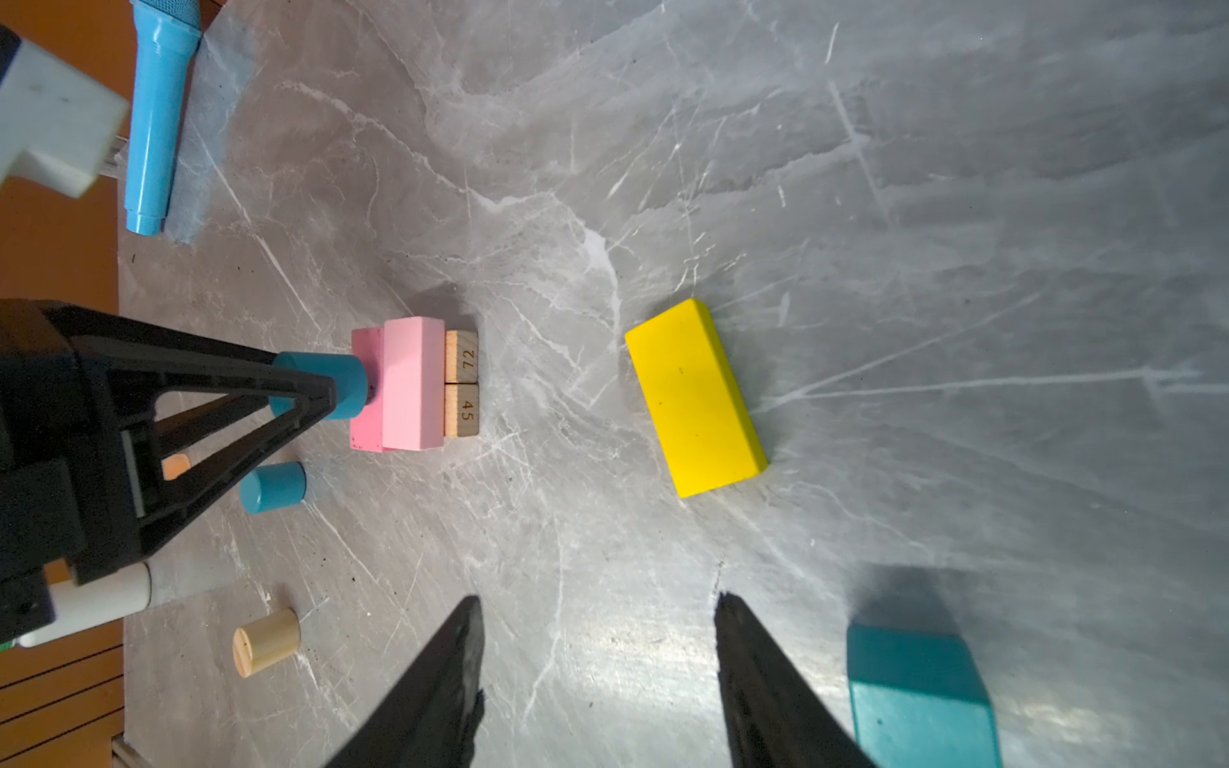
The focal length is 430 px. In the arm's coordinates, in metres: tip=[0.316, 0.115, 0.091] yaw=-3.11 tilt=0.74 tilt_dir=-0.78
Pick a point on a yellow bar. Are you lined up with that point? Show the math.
Yellow bar: pixel (695, 395)
Where the gripper would land if it went straight down: (707, 523)
Gap right in the picture ≈ 0.001 m
Gap up in the picture ≈ 0.045 m
Picture right, in the arm's axes = (cos(yaw), sin(yaw)) = (cos(-3.11), sin(-3.11)) = (-1.000, -0.032)
Picture up, in the arm's axes = (-sin(yaw), cos(yaw)) = (0.032, -1.000)
Move = gap right × picture right + gap up × picture up = 0.001 × (-1.000, -0.032) + 0.045 × (0.032, -1.000) = (0.000, -0.045) m
Target = tip + move = (0.316, 0.115) + (0.000, -0.045) = (0.316, 0.070) m
Distance to move = √(0.000² + (-0.045)²) = 0.045 m
Lined up (within 0.02 m)? 0.045 ≥ 0.02, so no
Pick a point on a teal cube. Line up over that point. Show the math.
Teal cube: pixel (920, 692)
Where the gripper would land if it went straight down: (707, 523)
Gap right in the picture ≈ 0.061 m
Gap up in the picture ≈ -0.023 m
Picture right, in the arm's axes = (cos(yaw), sin(yaw)) = (cos(-3.11), sin(-3.11)) = (-1.000, -0.032)
Picture up, in the arm's axes = (-sin(yaw), cos(yaw)) = (0.032, -1.000)
Move = gap right × picture right + gap up × picture up = 0.061 × (-1.000, -0.032) + (-0.023) × (0.032, -1.000) = (-0.062, 0.021) m
Target = tip + move = (0.316, 0.115) + (-0.062, 0.021) = (0.254, 0.136) m
Distance to move = √((-0.062)² + 0.021²) = 0.065 m
Lined up already (within 0.02 m)? 0.065 ≥ 0.02, so no
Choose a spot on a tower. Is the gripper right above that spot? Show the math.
Tower: pixel (405, 383)
Where the gripper would land if it went straight down: (707, 523)
Gap right in the picture ≈ -0.138 m
Gap up in the picture ≈ 0.050 m
Picture right, in the arm's axes = (cos(yaw), sin(yaw)) = (cos(-3.11), sin(-3.11)) = (-1.000, -0.032)
Picture up, in the arm's axes = (-sin(yaw), cos(yaw)) = (0.032, -1.000)
Move = gap right × picture right + gap up × picture up = -0.138 × (-1.000, -0.032) + 0.050 × (0.032, -1.000) = (0.140, -0.046) m
Target = tip + move = (0.316, 0.115) + (0.140, -0.046) = (0.456, 0.069) m
Distance to move = √(0.140² + (-0.046)²) = 0.147 m
Lined up (within 0.02 m)? 0.147 ≥ 0.02, so no
